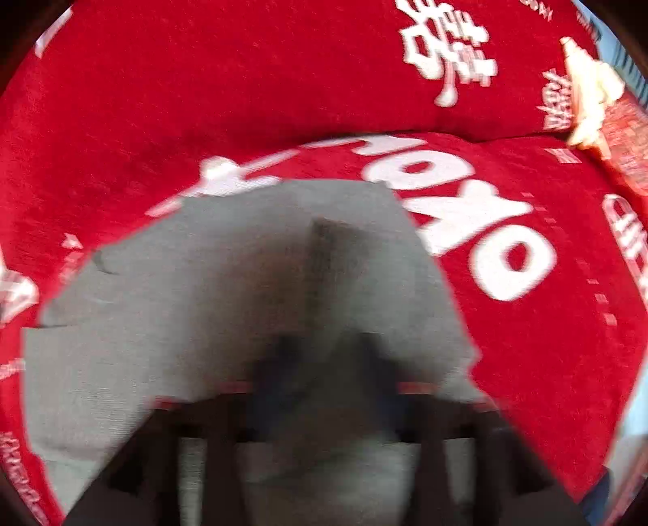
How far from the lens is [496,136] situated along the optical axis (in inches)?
12.23

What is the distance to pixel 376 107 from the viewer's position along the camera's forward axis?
22.8 centimetres

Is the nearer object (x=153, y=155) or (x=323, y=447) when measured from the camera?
(x=323, y=447)

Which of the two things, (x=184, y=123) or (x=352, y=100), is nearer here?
(x=184, y=123)

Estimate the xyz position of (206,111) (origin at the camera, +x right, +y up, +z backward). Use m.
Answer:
(-0.110, 0.152, -0.174)

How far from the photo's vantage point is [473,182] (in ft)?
0.73

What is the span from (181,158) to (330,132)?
0.17 meters

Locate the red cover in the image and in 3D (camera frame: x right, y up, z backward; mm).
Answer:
[283,81], at (-40, 179, -176)

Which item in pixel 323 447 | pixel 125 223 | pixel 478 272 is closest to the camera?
pixel 323 447

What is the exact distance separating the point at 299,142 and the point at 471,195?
198mm

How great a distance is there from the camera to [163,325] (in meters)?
0.14

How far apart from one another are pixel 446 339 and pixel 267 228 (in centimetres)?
14.0

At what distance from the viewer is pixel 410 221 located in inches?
6.63

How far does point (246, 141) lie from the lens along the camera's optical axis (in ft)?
0.75

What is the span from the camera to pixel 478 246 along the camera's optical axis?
0.17 m

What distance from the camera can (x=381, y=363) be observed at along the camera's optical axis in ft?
0.40

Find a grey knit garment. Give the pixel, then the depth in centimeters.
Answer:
[161, 344], 13.5 centimeters

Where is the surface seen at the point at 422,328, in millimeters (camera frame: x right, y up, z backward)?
(53, -29, -130)

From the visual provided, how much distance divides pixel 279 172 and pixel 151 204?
0.16m
